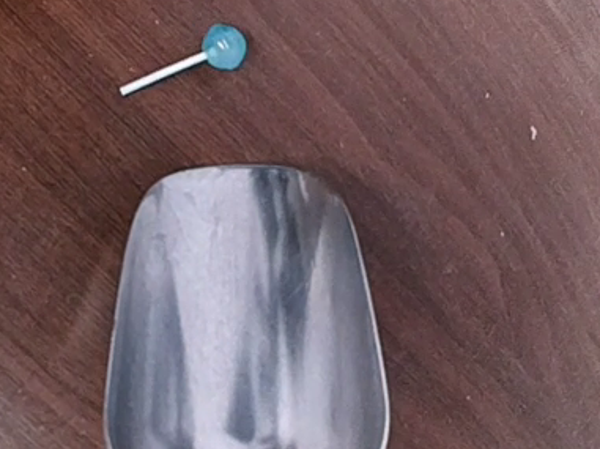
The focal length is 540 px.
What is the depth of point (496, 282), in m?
0.21
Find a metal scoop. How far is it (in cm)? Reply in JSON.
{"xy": [249, 421], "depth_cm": 11.4}
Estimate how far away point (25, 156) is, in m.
0.15
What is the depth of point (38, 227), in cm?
15.0
